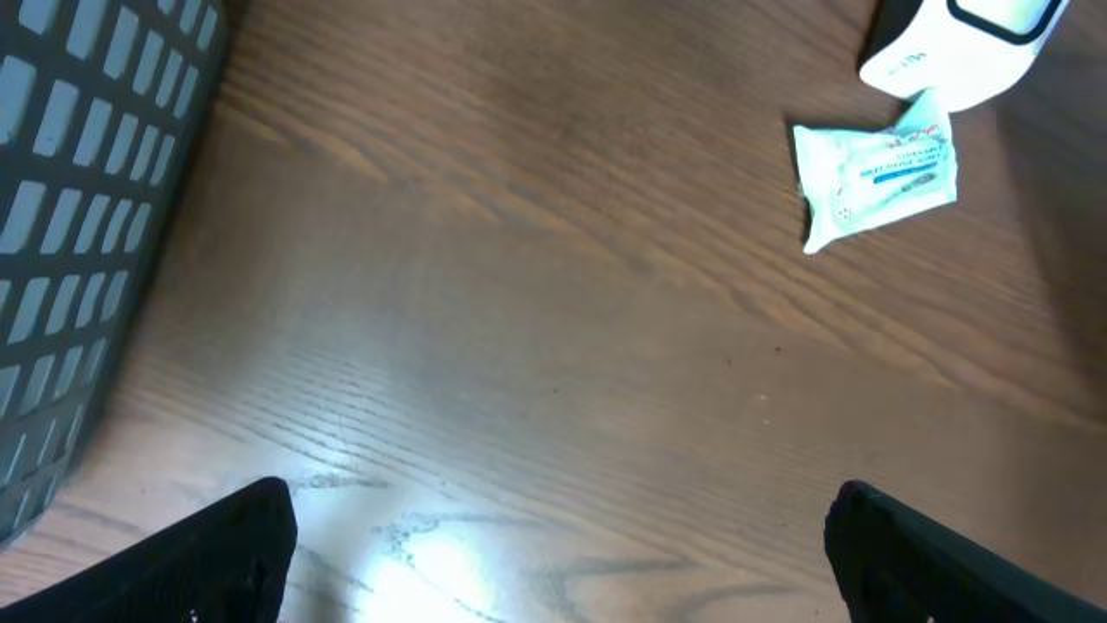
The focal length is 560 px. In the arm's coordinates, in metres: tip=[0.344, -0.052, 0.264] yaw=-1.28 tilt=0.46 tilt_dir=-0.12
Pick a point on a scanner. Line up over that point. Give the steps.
Scanner: at (960, 44)
Where the gripper would land: (471, 347)
Error right in the picture ≈ 0.298 m
Error up in the picture ≈ 0.196 m
Picture right, in the arm's axes = (cos(yaw), sin(yaw)) = (cos(-1.28), sin(-1.28)) = (0.287, -0.958)
Picture up, in the arm's axes = (-sin(yaw), cos(yaw)) = (0.958, 0.287)
Move = error right × picture right + error up × picture up = 0.298 × (0.287, -0.958) + 0.196 × (0.958, 0.287) = (0.273, -0.229) m
Target = tip + move = (0.344, -0.052) + (0.273, -0.229) = (0.617, -0.281) m
Distance to move = √(0.273² + (-0.229)²) = 0.356 m
Already lined up (within 0.02 m)? 0.356 ≥ 0.02, so no
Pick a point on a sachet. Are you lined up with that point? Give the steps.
Sachet: at (877, 173)
Where the gripper would land: (471, 347)
Error right in the picture ≈ 0.282 m
Error up in the picture ≈ 0.124 m
Picture right, in the arm's axes = (cos(yaw), sin(yaw)) = (cos(-1.28), sin(-1.28)) = (0.287, -0.958)
Picture up, in the arm's axes = (-sin(yaw), cos(yaw)) = (0.958, 0.287)
Move = error right × picture right + error up × picture up = 0.282 × (0.287, -0.958) + 0.124 × (0.958, 0.287) = (0.200, -0.235) m
Target = tip + move = (0.344, -0.052) + (0.200, -0.235) = (0.544, -0.287) m
Distance to move = √(0.200² + (-0.235)²) = 0.309 m
Lined up (within 0.02 m)? 0.309 ≥ 0.02, so no
